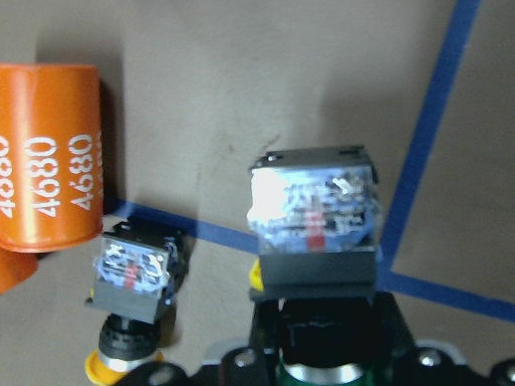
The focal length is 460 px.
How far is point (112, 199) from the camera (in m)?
0.24
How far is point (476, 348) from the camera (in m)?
0.23
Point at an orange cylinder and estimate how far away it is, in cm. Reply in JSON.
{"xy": [42, 106], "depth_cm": 19.0}
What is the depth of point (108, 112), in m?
0.23
